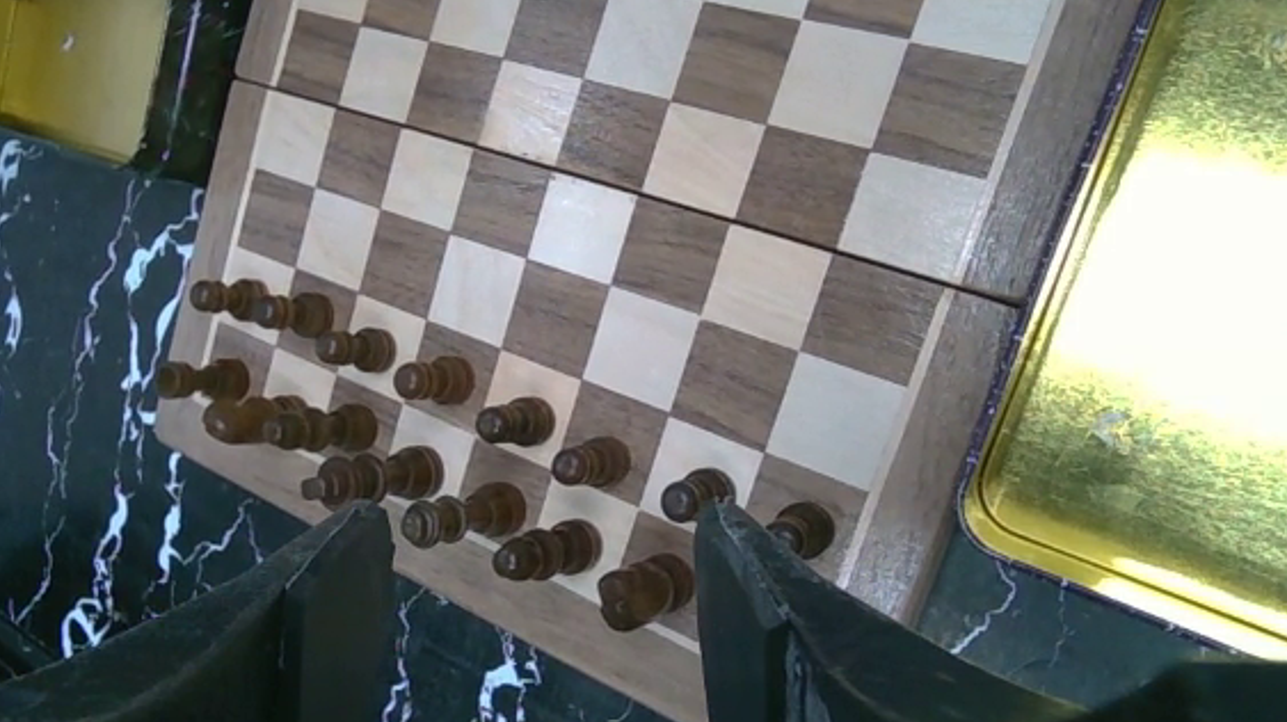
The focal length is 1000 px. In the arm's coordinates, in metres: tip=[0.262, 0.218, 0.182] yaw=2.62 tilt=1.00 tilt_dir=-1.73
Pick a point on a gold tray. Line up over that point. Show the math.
Gold tray: pixel (1267, 464)
Where the gripper would land: (798, 482)
Offset right in the image ≈ 0.112 m
Offset up in the image ≈ 0.006 m
Image right, in the arm's axes = (cos(yaw), sin(yaw)) = (cos(2.62), sin(2.62)) = (-0.867, 0.498)
Image up, in the arm's axes = (-sin(yaw), cos(yaw)) = (-0.498, -0.867)
Move = offset right × image right + offset up × image up = 0.112 × (-0.867, 0.498) + 0.006 × (-0.498, -0.867) = (-0.100, 0.051) m
Target = tip + move = (0.262, 0.218) + (-0.100, 0.051) = (0.162, 0.269) m
Distance to move = √((-0.100)² + 0.051²) = 0.112 m
Lined up to begin with (within 0.02 m)? 0.112 ≥ 0.02, so no
